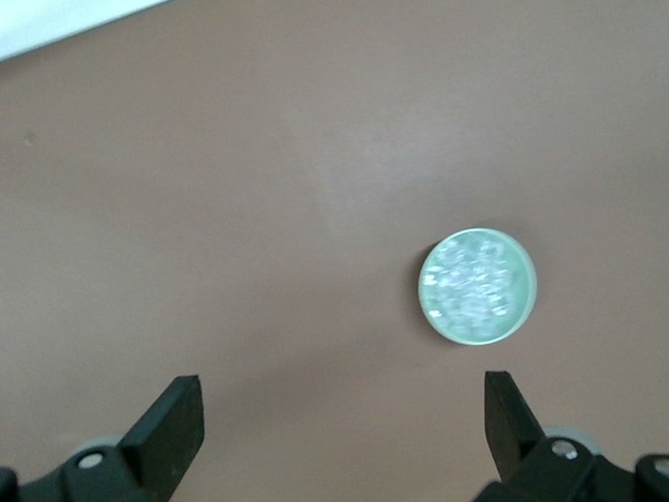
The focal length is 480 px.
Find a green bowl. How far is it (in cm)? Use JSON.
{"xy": [476, 288], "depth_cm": 56.5}
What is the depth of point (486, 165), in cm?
60.9
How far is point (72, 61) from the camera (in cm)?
57.1
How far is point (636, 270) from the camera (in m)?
0.622
